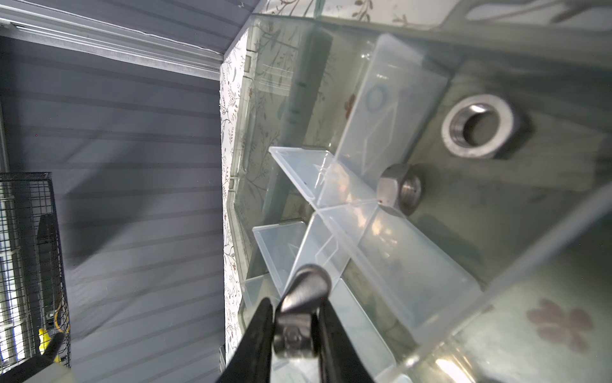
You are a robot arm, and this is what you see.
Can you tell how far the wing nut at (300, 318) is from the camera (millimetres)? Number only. 84
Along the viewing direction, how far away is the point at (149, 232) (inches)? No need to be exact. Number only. 20
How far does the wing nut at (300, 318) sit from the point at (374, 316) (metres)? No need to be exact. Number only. 0.09
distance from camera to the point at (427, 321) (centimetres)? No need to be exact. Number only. 7
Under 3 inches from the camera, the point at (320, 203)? no
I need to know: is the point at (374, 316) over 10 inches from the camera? no
